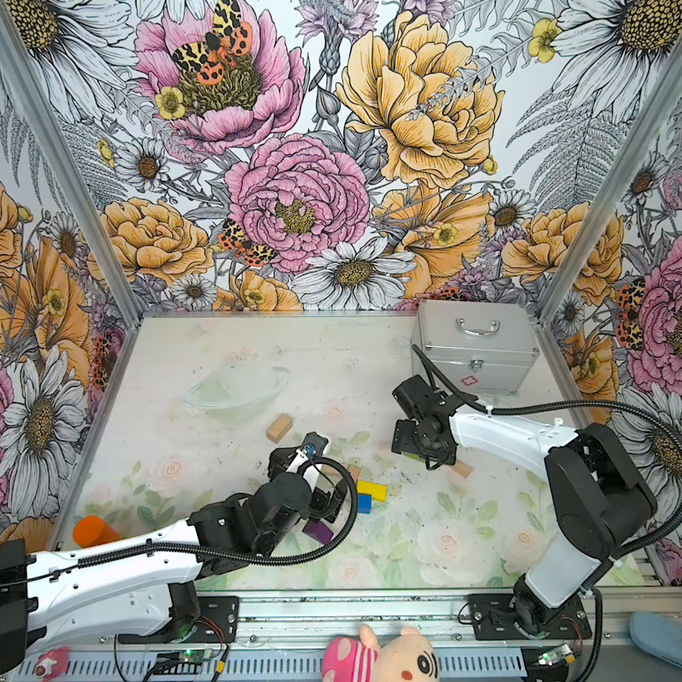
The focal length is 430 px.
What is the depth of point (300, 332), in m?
1.209
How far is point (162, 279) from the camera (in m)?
1.188
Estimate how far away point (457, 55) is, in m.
0.798
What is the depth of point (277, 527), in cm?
57.7
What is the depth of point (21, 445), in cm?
81.5
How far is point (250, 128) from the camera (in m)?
0.890
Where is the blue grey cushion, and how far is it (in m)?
(674, 640), 0.710 m
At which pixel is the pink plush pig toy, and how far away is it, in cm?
(406, 656), 65.0 cm
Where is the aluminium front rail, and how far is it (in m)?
(281, 635), 0.744 m
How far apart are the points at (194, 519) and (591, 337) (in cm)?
102.2
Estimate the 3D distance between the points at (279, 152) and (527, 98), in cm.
50.5
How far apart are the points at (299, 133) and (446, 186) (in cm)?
35.3
